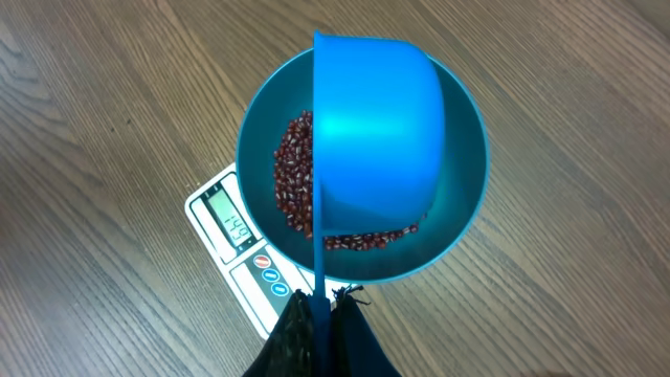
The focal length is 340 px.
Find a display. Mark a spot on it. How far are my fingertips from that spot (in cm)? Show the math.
Where the fingertips would meet: pixel (331, 311), depth ≈ 9.5 cm
Display: pixel (236, 228), depth ≈ 31.0 cm
Forward = object depth − fingertip depth = 31.0 − 9.5 = 21.5 cm
Right of the fingertips ≈ -8.7 cm
Down from the fingertips ≈ 0.3 cm
Straight-line distance = √(forward² + right² + down²) = √(21.5² + (-8.7)² + 0.3²) = 23.2 cm
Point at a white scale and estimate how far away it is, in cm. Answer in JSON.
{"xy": [264, 276], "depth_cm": 29.9}
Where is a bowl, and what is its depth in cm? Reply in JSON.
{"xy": [373, 266], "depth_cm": 24.3}
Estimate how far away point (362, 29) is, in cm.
35.3
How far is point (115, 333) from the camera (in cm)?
31.6
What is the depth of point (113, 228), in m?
0.33
